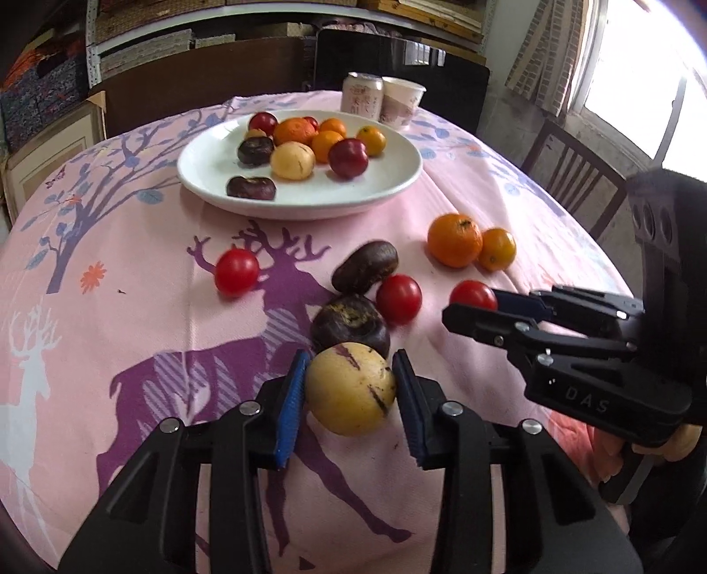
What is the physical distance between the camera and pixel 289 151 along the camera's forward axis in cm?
22.2

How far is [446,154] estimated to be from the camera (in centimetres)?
35.2

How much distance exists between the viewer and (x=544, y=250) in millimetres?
251

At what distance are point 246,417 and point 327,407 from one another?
3.3 cm

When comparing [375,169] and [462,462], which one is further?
[375,169]

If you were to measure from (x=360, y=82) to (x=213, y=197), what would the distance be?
0.990ft

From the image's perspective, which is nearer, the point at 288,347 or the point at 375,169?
the point at 288,347

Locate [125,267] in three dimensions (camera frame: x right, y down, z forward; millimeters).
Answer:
(-182, -19, 163)

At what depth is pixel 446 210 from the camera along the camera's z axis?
261mm

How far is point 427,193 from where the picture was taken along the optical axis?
0.275 m

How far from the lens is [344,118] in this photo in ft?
1.065

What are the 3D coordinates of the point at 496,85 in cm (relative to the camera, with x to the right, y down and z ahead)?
(83.4, -117.8, 105.2)

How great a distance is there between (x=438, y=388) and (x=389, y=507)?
7.6cm

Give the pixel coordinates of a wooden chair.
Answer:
[575,164]

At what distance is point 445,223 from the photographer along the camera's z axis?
194mm

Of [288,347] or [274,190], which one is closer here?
[288,347]

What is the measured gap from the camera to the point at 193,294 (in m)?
0.161

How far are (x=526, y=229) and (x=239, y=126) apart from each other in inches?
14.94
